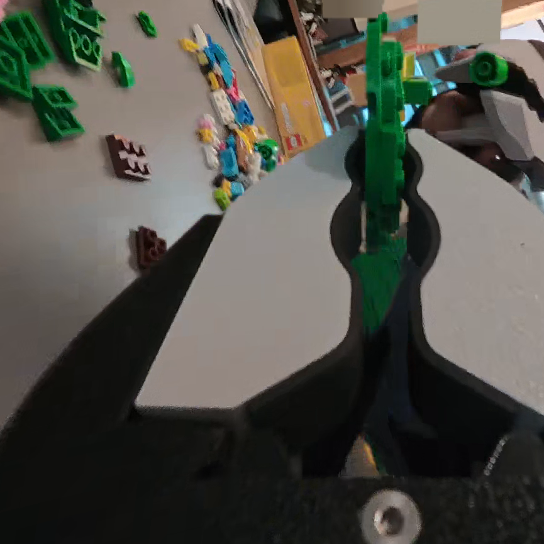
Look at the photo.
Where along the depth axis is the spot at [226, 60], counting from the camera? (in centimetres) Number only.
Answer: 41.8
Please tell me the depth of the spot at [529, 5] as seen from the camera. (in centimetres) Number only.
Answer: 343.8
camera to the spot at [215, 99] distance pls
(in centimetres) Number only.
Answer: 37.5
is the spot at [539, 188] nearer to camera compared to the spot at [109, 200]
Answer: No.
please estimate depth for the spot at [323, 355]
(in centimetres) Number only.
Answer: 7.3
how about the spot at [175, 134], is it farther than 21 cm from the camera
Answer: Yes.
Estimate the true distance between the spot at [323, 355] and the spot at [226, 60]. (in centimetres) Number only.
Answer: 39.7
